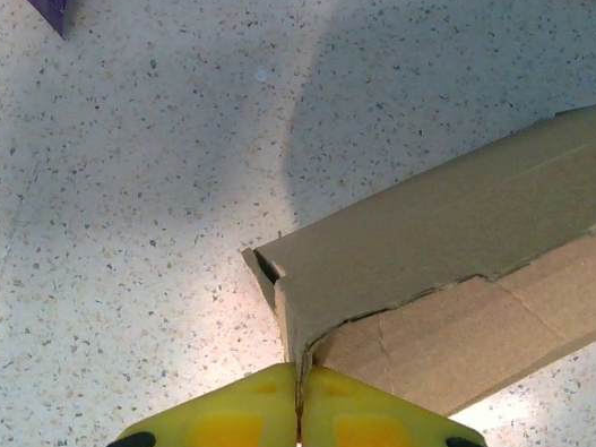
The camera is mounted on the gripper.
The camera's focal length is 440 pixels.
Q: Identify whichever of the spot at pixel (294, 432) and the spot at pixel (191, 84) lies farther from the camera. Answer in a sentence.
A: For the spot at pixel (294, 432) versus the spot at pixel (191, 84), the deeper object is the spot at pixel (191, 84).
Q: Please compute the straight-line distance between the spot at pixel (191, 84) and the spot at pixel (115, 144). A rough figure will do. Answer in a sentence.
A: Going straight from the spot at pixel (191, 84) to the spot at pixel (115, 144) covers 6 cm.
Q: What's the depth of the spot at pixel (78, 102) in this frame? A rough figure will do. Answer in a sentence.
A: As far as I can tell, the spot at pixel (78, 102) is 25 cm from the camera.
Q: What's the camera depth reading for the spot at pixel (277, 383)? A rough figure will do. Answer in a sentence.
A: The scene depth at the spot at pixel (277, 383) is 8 cm.
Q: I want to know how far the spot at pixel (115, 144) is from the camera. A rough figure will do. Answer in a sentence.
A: The scene depth at the spot at pixel (115, 144) is 25 cm.
